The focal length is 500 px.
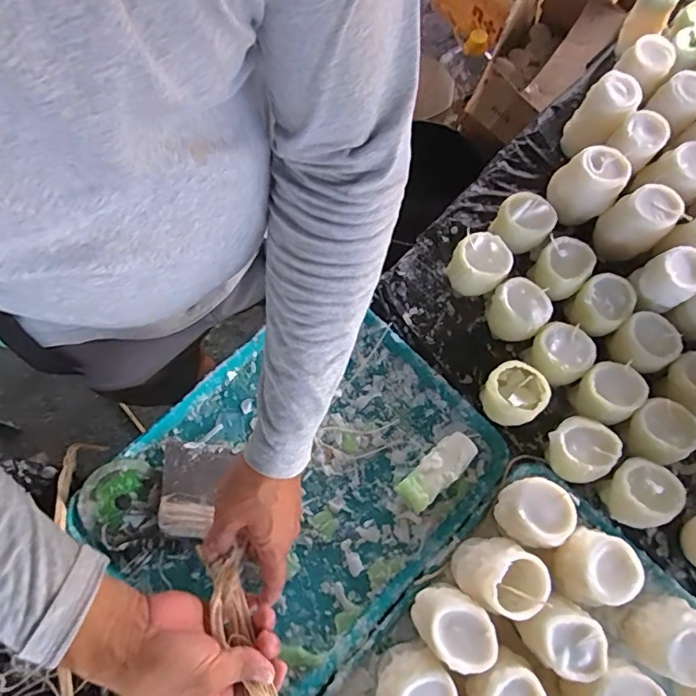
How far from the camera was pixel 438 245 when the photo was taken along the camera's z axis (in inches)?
27.70

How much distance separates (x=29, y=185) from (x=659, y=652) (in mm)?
648

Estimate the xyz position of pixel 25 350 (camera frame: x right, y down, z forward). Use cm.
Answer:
(-30.4, 0.3, 47.3)

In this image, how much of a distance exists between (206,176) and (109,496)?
43.3 cm

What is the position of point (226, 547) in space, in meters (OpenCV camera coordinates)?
(-0.105, 0.173, 0.436)

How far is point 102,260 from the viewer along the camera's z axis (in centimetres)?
29.5

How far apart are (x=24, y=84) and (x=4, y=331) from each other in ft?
1.106

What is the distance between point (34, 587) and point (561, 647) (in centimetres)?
46.2

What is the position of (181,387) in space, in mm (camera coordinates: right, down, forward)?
(-256, 60, 770)

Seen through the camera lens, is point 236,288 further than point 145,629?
Yes

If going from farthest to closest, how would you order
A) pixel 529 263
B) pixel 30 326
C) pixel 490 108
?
pixel 490 108
pixel 529 263
pixel 30 326

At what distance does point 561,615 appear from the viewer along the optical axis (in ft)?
1.634

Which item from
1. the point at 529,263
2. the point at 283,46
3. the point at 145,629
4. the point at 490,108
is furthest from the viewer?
the point at 490,108

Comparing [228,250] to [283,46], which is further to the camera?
[228,250]

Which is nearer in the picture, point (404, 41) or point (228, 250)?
point (404, 41)

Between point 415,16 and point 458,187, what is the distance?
0.855 meters

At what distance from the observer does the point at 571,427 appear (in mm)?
584

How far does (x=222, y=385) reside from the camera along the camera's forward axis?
64.0cm

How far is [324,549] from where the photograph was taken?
1.940ft

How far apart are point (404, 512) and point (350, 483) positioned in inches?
2.86

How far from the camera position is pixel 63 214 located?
0.259m

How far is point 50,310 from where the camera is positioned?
339 mm

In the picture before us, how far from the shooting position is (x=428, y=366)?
64.2 centimetres
